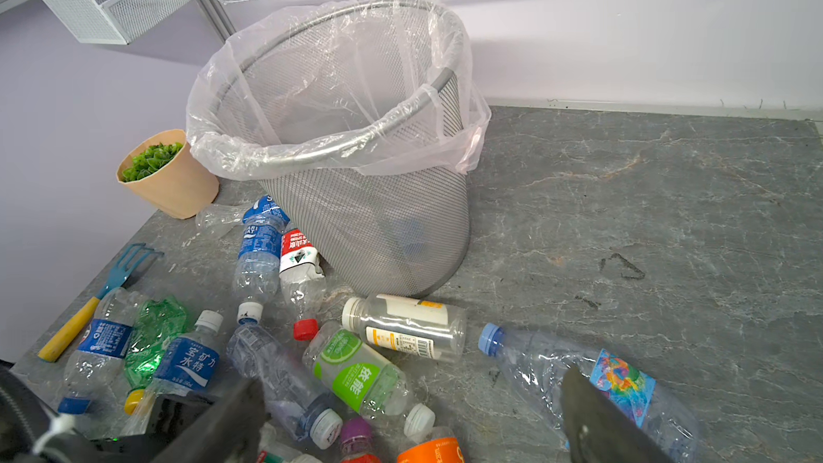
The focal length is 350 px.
Q1. Swiping the crushed blue-capped bottle located at [529, 362] away from the gripper: right or left, from the camera's view?
A1. right

Q2. To separate the crushed blue-capped bottle located at [529, 362] from the gripper, is it good advice to move the crushed blue-capped bottle located at [529, 362] toward the camera image's right?
A2. yes

